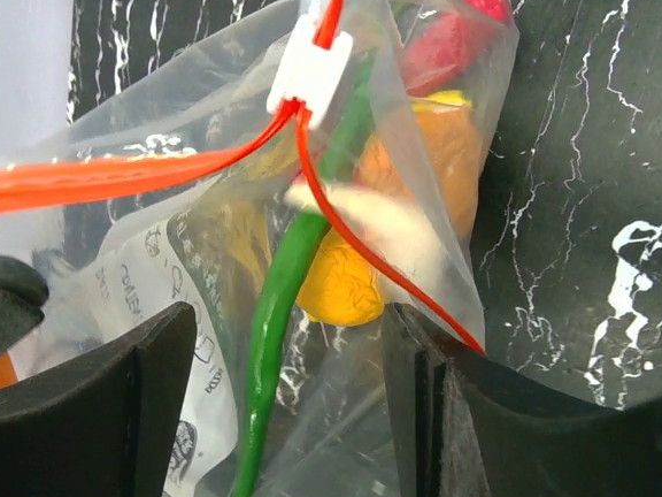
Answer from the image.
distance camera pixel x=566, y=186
27.3 centimetres

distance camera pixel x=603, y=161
26.1 centimetres

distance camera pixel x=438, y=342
10.7 centimetres

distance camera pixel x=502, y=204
29.3 centimetres

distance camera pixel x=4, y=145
55.3 centimetres

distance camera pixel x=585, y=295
27.2 centimetres

